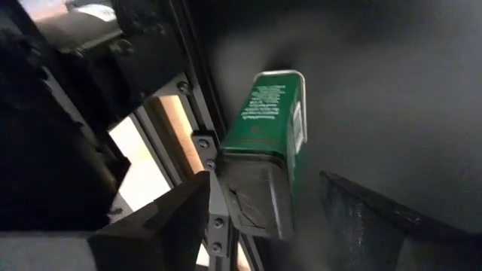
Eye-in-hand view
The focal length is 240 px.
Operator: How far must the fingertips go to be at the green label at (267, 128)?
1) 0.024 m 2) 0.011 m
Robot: 1) 0.024 m
